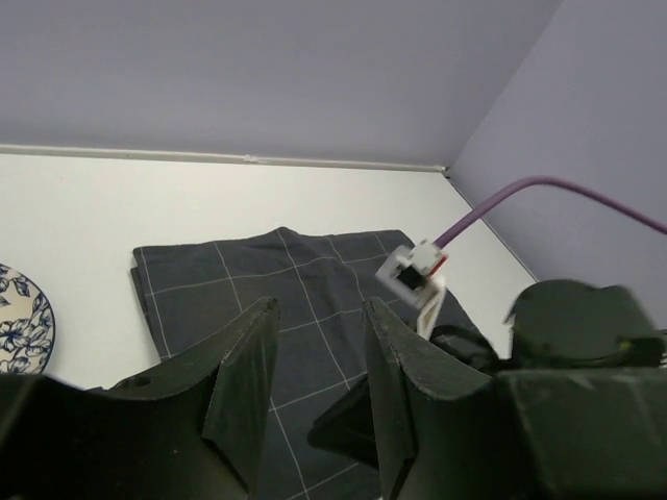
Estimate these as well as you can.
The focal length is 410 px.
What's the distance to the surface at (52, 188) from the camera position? Estimated at 540 mm.
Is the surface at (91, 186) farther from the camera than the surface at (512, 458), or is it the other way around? The surface at (91, 186), it's more distant.
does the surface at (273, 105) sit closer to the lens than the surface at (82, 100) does No.
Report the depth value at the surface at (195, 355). It's about 90 mm away.
